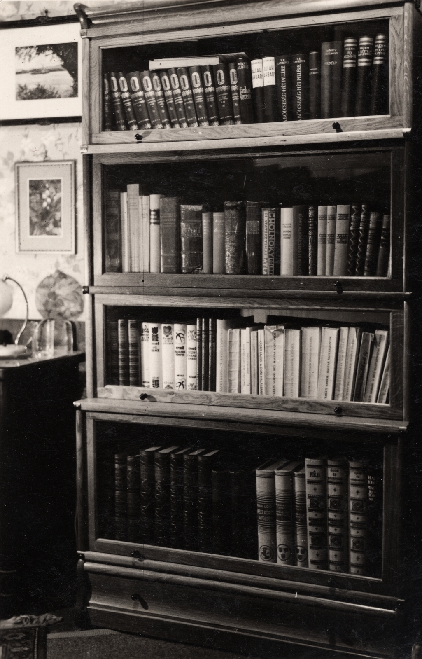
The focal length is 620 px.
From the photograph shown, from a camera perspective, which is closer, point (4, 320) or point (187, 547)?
point (187, 547)

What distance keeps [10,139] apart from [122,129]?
701 millimetres

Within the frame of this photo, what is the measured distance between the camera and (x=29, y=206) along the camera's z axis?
7.97ft

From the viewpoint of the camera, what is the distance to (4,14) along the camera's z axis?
2355 millimetres

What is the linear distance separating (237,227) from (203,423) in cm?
60

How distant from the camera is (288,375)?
1867mm

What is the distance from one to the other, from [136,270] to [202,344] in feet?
1.03

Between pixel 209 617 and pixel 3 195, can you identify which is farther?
pixel 3 195

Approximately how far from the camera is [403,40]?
162cm

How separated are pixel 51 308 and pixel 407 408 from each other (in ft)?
4.63

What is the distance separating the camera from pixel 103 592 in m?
2.00

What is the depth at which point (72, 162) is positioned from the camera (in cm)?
236

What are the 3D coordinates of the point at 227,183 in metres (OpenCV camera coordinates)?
(0.05, -0.46, 1.96)

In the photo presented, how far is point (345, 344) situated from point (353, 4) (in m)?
0.92

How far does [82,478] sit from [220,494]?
0.44 m

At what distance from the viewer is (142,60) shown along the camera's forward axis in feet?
6.40

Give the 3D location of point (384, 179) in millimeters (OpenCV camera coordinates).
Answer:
(481, -415, 1727)

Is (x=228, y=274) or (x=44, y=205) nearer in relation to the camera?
(x=228, y=274)

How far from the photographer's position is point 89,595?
2018mm

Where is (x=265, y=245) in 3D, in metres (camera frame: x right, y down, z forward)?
(0.16, -0.25, 1.86)

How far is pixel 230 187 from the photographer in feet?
6.45
